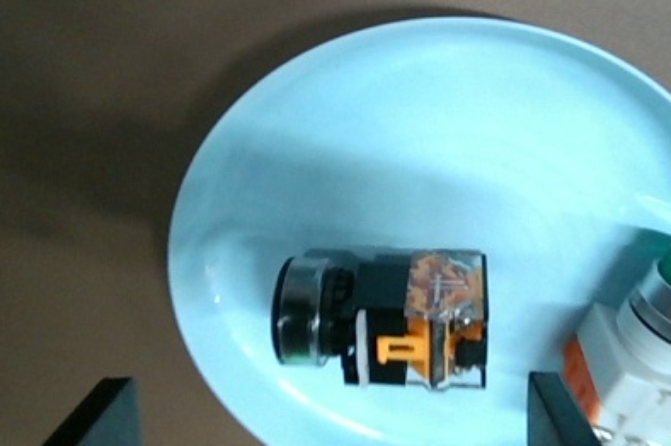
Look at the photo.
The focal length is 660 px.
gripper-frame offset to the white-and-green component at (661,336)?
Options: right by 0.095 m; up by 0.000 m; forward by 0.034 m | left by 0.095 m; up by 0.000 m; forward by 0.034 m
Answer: right by 0.095 m; up by 0.000 m; forward by 0.034 m
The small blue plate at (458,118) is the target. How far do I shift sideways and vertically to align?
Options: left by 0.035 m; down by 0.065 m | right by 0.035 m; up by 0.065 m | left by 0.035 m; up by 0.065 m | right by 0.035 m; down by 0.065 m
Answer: right by 0.035 m; up by 0.065 m
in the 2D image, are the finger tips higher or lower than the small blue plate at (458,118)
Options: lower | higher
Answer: lower
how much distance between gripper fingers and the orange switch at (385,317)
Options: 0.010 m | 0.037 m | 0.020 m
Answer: 0.037 m
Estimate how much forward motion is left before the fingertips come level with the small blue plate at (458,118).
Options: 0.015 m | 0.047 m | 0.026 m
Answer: 0.047 m
